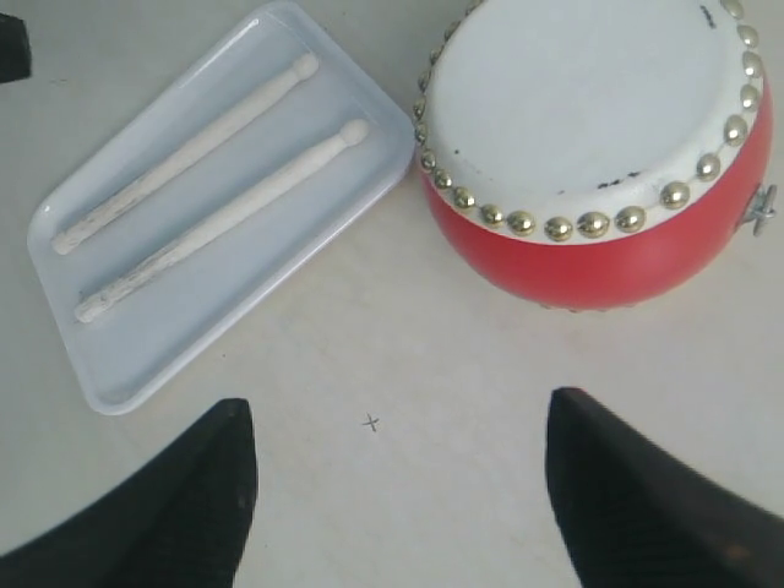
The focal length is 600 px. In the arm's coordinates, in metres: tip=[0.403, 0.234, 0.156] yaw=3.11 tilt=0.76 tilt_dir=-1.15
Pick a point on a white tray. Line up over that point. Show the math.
White tray: pixel (124, 354)
Spot straight below the gripper: (533, 455)
Error right in the picture ≈ -0.252 m
Error up in the picture ≈ 0.059 m
Picture right, in the arm's axes = (cos(yaw), sin(yaw)) = (cos(3.11), sin(3.11)) = (-1.000, 0.032)
Picture up, in the arm's axes = (-sin(yaw), cos(yaw)) = (-0.032, -1.000)
Move = error right * picture right + error up * picture up = -0.252 * (-1.000, 0.032) + 0.059 * (-0.032, -1.000) = (0.250, -0.067) m
Target = tip + move = (0.403, 0.234) + (0.250, -0.067) = (0.653, 0.167) m
Distance to move = sqrt(0.250^2 + (-0.067)^2) = 0.259 m
Lined up already (within 0.02 m)? 0.259 >= 0.02, so no
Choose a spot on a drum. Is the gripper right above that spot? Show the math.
Drum: pixel (594, 134)
Spot straight below the gripper: (533, 455)
Error right in the picture ≈ 0.041 m
Error up in the picture ≈ 0.101 m
Picture right, in the arm's axes = (cos(yaw), sin(yaw)) = (cos(3.11), sin(3.11)) = (-1.000, 0.032)
Picture up, in the arm's axes = (-sin(yaw), cos(yaw)) = (-0.032, -1.000)
Move = error right * picture right + error up * picture up = 0.041 * (-1.000, 0.032) + 0.101 * (-0.032, -1.000) = (-0.044, -0.100) m
Target = tip + move = (0.403, 0.234) + (-0.044, -0.100) = (0.359, 0.134) m
Distance to move = sqrt((-0.044)^2 + (-0.100)^2) = 0.109 m
Lined up (within 0.02 m)? 0.109 >= 0.02, so no
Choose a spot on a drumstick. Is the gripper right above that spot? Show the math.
Drumstick: pixel (278, 86)
Spot straight below the gripper: (533, 455)
Error right in the picture ≈ -0.153 m
Error up in the picture ≈ 0.233 m
Picture right, in the arm's axes = (cos(yaw), sin(yaw)) = (cos(3.11), sin(3.11)) = (-1.000, 0.032)
Picture up, in the arm's axes = (-sin(yaw), cos(yaw)) = (-0.032, -1.000)
Move = error right * picture right + error up * picture up = -0.153 * (-1.000, 0.032) + 0.233 * (-0.032, -1.000) = (0.146, -0.238) m
Target = tip + move = (0.403, 0.234) + (0.146, -0.238) = (0.549, -0.004) m
Distance to move = sqrt(0.146^2 + (-0.238)^2) = 0.279 m
Lined up (within 0.02 m)? 0.279 >= 0.02, so no
